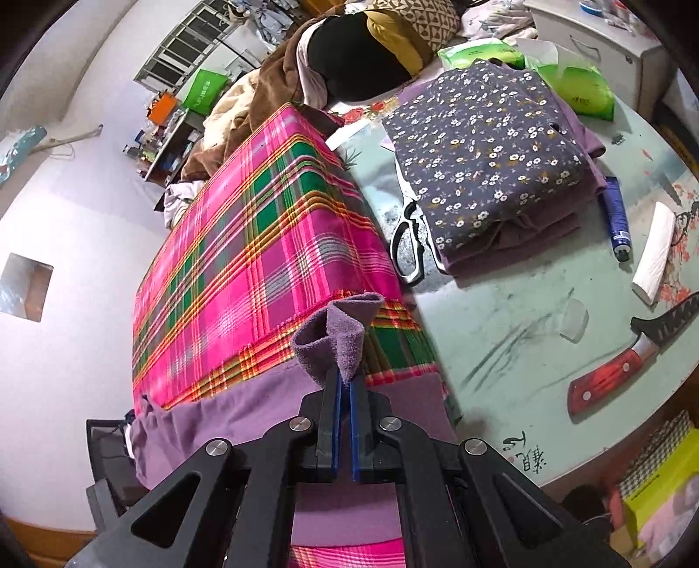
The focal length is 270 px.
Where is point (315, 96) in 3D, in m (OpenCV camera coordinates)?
(-0.104, -0.728, 0.773)

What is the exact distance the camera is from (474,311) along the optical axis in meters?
0.26

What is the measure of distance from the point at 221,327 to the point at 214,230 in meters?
0.18

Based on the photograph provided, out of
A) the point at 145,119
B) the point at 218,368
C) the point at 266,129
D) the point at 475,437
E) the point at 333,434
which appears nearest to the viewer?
the point at 333,434

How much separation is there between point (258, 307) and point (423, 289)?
0.607 feet

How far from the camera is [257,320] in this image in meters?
0.28

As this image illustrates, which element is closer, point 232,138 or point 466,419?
point 466,419

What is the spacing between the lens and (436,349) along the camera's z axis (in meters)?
0.27

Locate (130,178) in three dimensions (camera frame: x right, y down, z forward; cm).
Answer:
(-194.6, -108.9, 170.3)

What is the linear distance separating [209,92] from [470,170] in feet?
8.25

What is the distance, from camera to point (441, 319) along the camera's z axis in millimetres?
276

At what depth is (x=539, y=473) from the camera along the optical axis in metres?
0.17

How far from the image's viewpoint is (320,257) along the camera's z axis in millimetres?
249

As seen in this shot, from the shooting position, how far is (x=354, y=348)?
0.401 feet

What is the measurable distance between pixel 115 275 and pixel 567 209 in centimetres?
202.5

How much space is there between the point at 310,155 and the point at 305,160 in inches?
0.57

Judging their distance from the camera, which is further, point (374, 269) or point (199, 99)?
point (199, 99)

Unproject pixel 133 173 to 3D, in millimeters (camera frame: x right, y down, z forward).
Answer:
(-1972, -1164, 1752)

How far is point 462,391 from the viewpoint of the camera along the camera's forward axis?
0.24 m

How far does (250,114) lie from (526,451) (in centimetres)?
125.1

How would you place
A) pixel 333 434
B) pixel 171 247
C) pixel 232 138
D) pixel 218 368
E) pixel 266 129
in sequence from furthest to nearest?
pixel 232 138 → pixel 171 247 → pixel 266 129 → pixel 218 368 → pixel 333 434

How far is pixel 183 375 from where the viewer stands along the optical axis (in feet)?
1.23

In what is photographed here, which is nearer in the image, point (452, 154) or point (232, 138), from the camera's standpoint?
point (452, 154)
